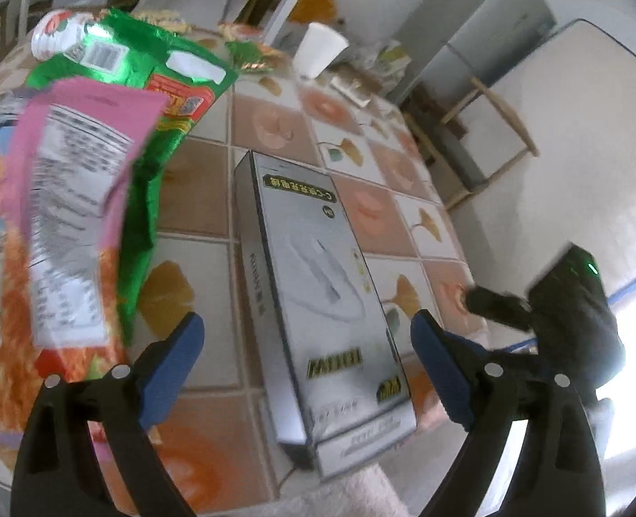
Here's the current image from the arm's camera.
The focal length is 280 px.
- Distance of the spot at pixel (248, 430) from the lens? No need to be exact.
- 127 millimeters
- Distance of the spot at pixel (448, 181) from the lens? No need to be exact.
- 1553 millimeters
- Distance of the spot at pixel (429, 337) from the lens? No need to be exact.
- 97 millimeters
